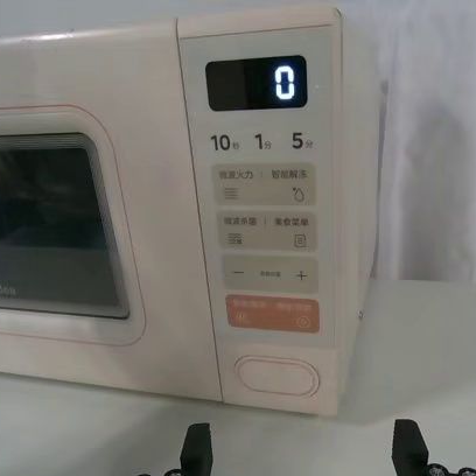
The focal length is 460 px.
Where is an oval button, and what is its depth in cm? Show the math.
Pixel: (278, 376)
Opposite edges: (236, 371), (319, 380)
Size in pixels = √((319 − 236)² + (380 − 371)²) = 83 px
Real size ≈ 5.6 cm
Distance = focal length × real size / size in pixels = 460 × 5.6 / 83 = 31.0 cm
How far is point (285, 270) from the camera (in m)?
0.27
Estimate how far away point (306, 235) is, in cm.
25.8
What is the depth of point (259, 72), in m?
0.23
